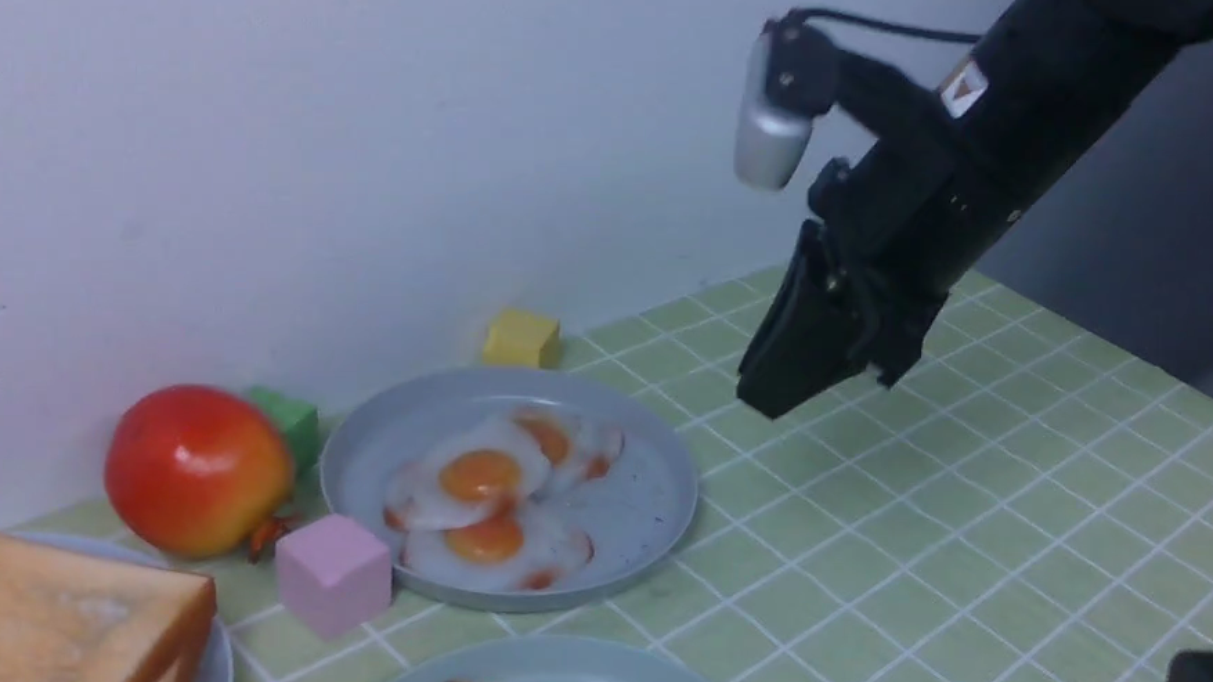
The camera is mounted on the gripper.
<question>If a person described the pink block at (334, 558) as being to the left of the fried egg at (517, 551) here, did they get it right?</question>
<answer>yes</answer>
<question>As the camera sees it, on which side, right or left, is the fried egg at (517, 551) free to be touched without a sideways swipe also catching the pink block at (334, 558)?</question>
<answer>right</answer>
